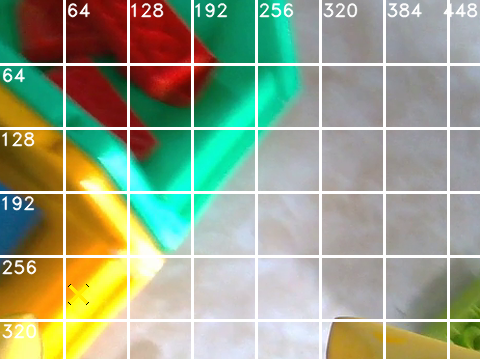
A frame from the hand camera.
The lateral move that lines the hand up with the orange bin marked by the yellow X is 4.3 centimetres to the left.
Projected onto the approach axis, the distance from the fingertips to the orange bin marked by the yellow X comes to 5.9 centimetres.
